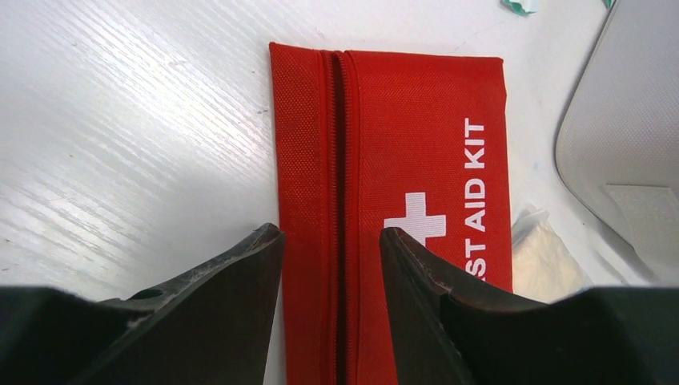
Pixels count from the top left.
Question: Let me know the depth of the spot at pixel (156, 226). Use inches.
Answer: It's roughly 6.0 inches from the lens.

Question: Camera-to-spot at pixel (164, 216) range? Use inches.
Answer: About 6.0 inches from the camera.

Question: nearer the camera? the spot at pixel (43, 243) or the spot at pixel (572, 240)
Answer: The spot at pixel (43, 243) is in front.

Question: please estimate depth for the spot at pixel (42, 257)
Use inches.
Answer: I'd estimate 5.4 inches.

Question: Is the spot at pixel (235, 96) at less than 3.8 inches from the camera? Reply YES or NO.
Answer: NO

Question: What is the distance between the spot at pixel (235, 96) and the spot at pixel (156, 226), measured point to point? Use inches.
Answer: My estimate is 2.7 inches.

